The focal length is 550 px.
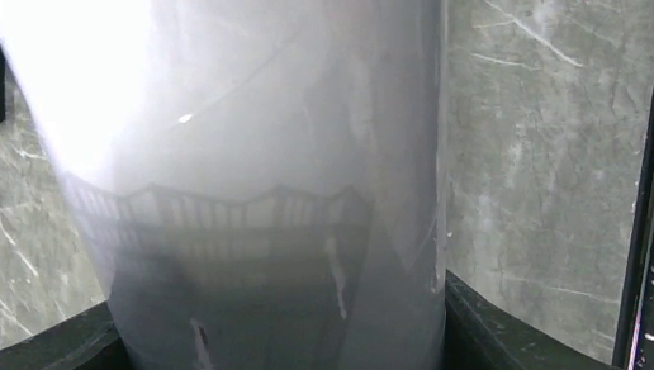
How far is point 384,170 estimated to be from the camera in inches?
2.96

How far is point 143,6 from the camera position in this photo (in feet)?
0.203

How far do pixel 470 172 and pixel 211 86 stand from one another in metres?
0.219

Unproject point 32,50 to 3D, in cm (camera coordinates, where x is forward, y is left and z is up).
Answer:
(6.9, 3.7, 1.7)

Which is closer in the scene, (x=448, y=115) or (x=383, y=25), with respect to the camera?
(x=383, y=25)

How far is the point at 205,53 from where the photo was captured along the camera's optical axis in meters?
0.064

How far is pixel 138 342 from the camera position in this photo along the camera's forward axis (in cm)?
8.8

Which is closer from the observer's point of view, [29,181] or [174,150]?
[174,150]

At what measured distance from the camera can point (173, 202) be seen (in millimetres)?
71

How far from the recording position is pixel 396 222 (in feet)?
0.261

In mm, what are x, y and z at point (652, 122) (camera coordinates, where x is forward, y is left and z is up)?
(236, -142, 27)

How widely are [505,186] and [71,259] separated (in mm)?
287

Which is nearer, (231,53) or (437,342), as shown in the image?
(231,53)

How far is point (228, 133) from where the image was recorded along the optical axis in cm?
6.7

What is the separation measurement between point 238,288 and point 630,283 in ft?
0.740

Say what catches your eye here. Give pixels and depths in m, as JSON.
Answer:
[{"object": "tube", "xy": [270, 152], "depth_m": 0.069}]

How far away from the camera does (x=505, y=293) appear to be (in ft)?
0.866

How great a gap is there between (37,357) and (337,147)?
2.19 inches
